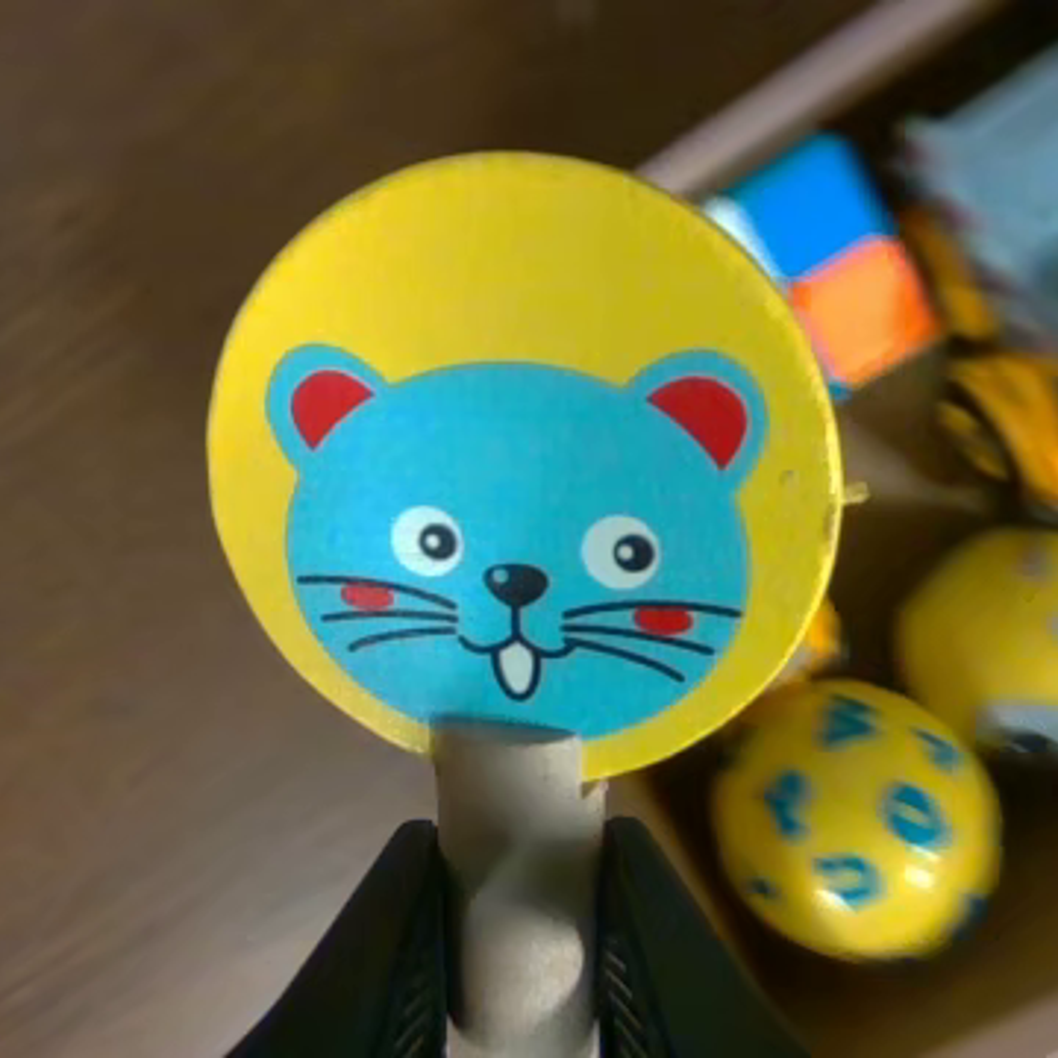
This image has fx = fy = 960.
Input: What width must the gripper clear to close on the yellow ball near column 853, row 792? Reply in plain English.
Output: From the image, the width of the yellow ball near column 853, row 792 is estimated at 6.1 centimetres.
